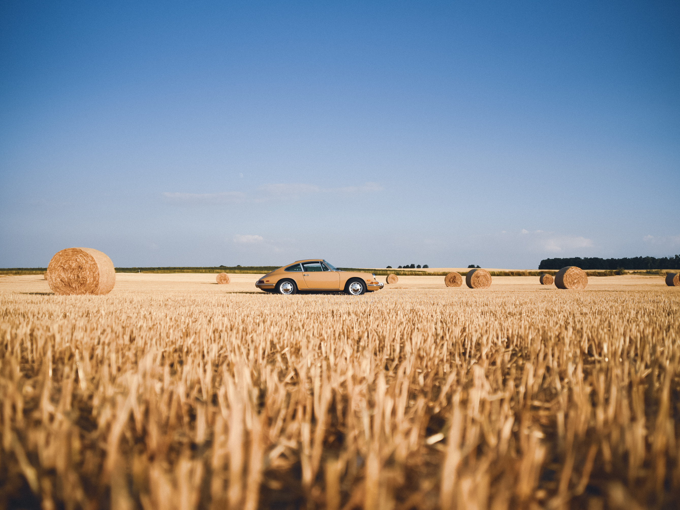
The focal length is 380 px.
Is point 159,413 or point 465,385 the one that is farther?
point 465,385

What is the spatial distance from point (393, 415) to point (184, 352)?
87.1 inches

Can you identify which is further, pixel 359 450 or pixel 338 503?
pixel 359 450

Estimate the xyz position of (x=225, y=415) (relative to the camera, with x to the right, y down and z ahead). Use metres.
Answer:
(-0.49, 0.70, 1.63)

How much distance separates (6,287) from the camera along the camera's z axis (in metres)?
18.5

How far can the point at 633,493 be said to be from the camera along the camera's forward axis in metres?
1.21

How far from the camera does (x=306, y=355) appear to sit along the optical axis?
9.81 ft

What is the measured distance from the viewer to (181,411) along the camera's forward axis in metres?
1.84

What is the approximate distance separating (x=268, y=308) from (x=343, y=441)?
5745mm

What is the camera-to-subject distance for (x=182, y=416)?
72.5 inches

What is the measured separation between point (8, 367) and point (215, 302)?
6736 mm

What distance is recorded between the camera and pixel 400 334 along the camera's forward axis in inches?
169

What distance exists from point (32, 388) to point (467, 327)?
420 cm

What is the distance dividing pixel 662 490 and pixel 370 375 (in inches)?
58.8

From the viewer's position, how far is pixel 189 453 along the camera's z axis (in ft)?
4.48

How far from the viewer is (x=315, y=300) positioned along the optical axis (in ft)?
34.2

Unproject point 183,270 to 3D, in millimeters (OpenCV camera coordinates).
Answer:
(-27263, 2886, 66101)

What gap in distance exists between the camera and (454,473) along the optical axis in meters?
1.13

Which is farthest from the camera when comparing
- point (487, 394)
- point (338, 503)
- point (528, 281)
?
point (528, 281)

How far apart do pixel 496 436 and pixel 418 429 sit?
0.34 metres

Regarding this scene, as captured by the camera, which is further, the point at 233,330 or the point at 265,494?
the point at 233,330

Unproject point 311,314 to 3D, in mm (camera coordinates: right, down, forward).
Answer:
(-469, 1000, 6303)

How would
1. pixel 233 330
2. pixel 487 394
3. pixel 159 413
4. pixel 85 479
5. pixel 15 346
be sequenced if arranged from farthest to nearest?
pixel 233 330
pixel 15 346
pixel 487 394
pixel 159 413
pixel 85 479
